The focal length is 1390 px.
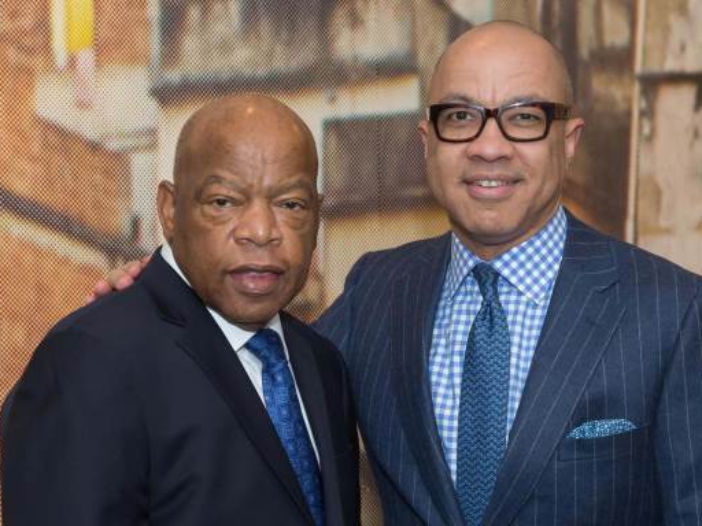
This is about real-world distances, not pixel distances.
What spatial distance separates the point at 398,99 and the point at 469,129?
1241 millimetres

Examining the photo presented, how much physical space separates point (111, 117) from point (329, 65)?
1.74ft

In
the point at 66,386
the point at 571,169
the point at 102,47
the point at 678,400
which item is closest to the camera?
the point at 66,386

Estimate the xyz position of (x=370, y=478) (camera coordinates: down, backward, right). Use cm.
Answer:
(46, -298, 4)

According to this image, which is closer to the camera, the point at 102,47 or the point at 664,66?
the point at 102,47

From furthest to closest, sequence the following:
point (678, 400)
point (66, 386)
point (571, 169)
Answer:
point (571, 169) → point (678, 400) → point (66, 386)

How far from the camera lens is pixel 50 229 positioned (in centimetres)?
293

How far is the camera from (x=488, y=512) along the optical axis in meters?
1.96

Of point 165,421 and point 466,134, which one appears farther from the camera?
point 466,134

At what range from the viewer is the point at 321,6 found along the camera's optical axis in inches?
125

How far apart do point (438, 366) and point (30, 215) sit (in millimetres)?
1193

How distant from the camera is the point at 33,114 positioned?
2.91 meters

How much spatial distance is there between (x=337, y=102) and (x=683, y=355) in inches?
56.6

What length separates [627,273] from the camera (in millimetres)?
2022

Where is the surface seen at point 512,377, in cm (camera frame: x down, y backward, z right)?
(17, -202, 23)

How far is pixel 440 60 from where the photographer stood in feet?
6.80

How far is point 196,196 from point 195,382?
0.22 meters

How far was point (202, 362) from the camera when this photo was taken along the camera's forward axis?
1.60 metres

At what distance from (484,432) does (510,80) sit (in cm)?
51

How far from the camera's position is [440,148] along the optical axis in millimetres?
2046

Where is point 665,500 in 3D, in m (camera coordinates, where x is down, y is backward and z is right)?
(0.34, -1.97, 0.44)

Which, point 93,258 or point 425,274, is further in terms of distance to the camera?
point 93,258

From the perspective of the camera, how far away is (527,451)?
6.35ft
